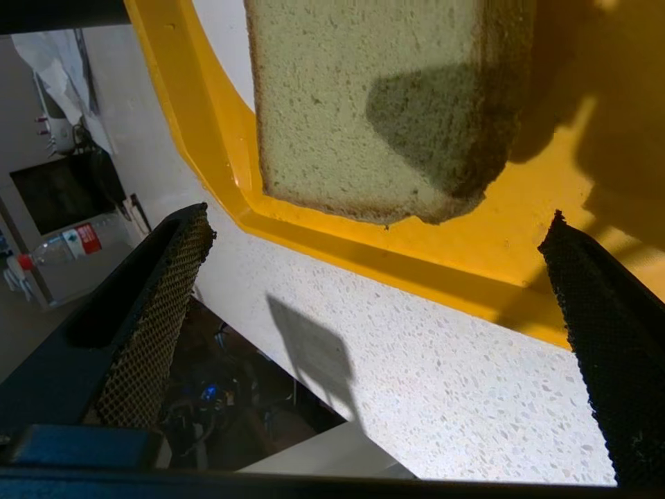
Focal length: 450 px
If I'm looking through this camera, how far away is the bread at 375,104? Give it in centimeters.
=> 14.1 centimeters
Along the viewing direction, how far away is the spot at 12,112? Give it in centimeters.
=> 122.6 centimeters
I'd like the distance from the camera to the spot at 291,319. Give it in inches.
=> 14.5 inches
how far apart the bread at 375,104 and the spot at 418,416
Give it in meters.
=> 0.196 meters
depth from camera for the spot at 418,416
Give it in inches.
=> 10.5 inches
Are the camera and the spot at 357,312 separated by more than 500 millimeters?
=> no
